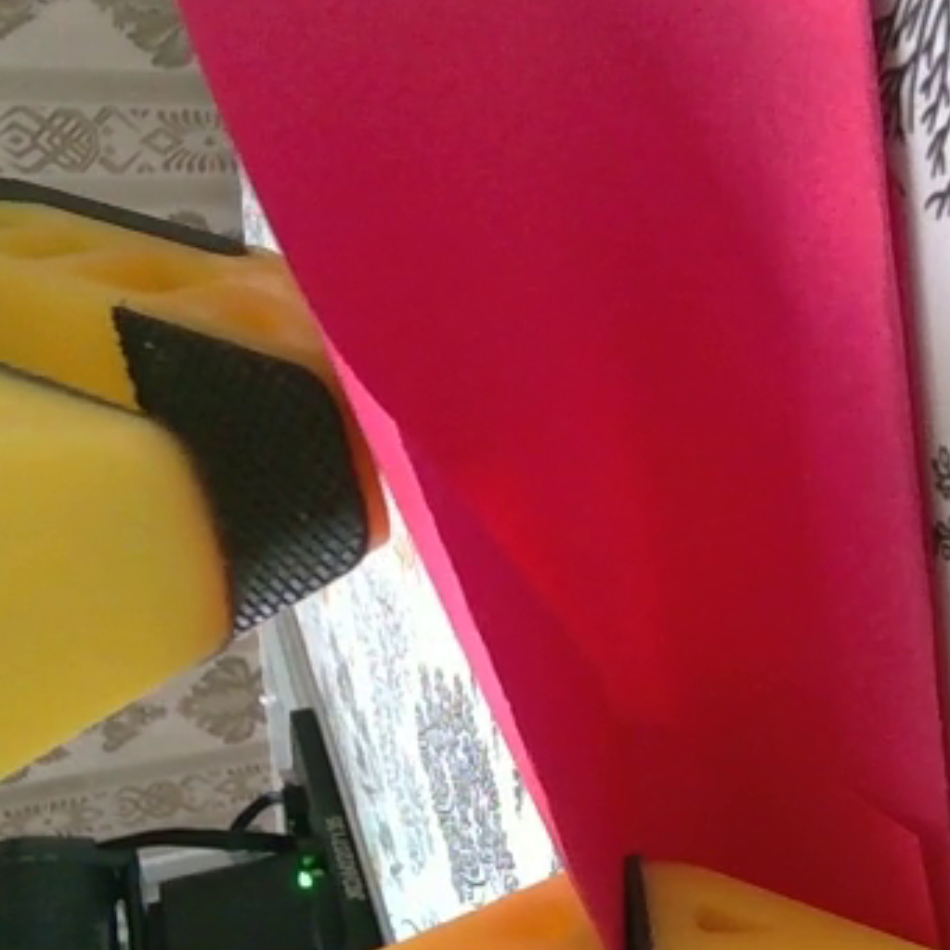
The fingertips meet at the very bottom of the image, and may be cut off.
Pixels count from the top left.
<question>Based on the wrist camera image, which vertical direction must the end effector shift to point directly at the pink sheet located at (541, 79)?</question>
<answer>up</answer>
